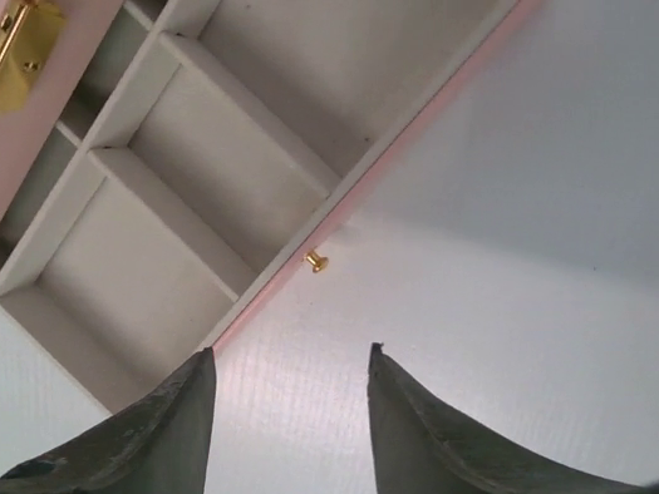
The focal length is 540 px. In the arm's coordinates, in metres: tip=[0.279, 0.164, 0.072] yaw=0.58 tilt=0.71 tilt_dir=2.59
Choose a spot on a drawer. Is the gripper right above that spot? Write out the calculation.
Drawer: at (250, 103)
Going straight down, the gripper lands at: (350, 302)
Offset right in the picture ≈ -0.036 m
Offset up in the picture ≈ 0.073 m
Picture right, in the arm's axes = (cos(yaw), sin(yaw)) = (cos(0.58), sin(0.58)) = (0.836, 0.548)
Picture up, in the arm's axes = (-sin(yaw), cos(yaw)) = (-0.548, 0.836)
Move = offset right × picture right + offset up × picture up = -0.036 × (0.836, 0.548) + 0.073 × (-0.548, 0.836) = (-0.070, 0.041) m
Goal = tip + move = (0.279, 0.164) + (-0.070, 0.041) = (0.209, 0.205) m
Distance to move = √((-0.070)² + 0.041²) = 0.081 m
Lined up (within 0.02 m)? 0.081 ≥ 0.02, so no
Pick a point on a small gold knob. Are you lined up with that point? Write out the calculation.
Small gold knob: at (316, 260)
Going straight down, the gripper lands at: (350, 302)
Offset right in the picture ≈ -0.012 m
Offset up in the picture ≈ 0.016 m
Picture right, in the arm's axes = (cos(yaw), sin(yaw)) = (cos(0.58), sin(0.58)) = (0.836, 0.548)
Picture up, in the arm's axes = (-sin(yaw), cos(yaw)) = (-0.548, 0.836)
Move = offset right × picture right + offset up × picture up = -0.012 × (0.836, 0.548) + 0.016 × (-0.548, 0.836) = (-0.019, 0.007) m
Goal = tip + move = (0.279, 0.164) + (-0.019, 0.007) = (0.260, 0.171) m
Distance to move = √((-0.019)² + 0.007²) = 0.02025 m
Lined up (within 0.02 m)? 0.02025 ≥ 0.02, so no
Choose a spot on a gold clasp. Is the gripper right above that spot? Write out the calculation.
Gold clasp: at (32, 24)
Going straight down, the gripper lands at: (350, 302)
Offset right in the picture ≈ -0.078 m
Offset up in the picture ≈ 0.091 m
Picture right, in the arm's axes = (cos(yaw), sin(yaw)) = (cos(0.58), sin(0.58)) = (0.836, 0.548)
Picture up, in the arm's axes = (-sin(yaw), cos(yaw)) = (-0.548, 0.836)
Move = offset right × picture right + offset up × picture up = -0.078 × (0.836, 0.548) + 0.091 × (-0.548, 0.836) = (-0.115, 0.033) m
Goal = tip + move = (0.279, 0.164) + (-0.115, 0.033) = (0.164, 0.197) m
Distance to move = √((-0.115)² + 0.033²) = 0.120 m
Lined up (within 0.02 m)? 0.120 ≥ 0.02, so no
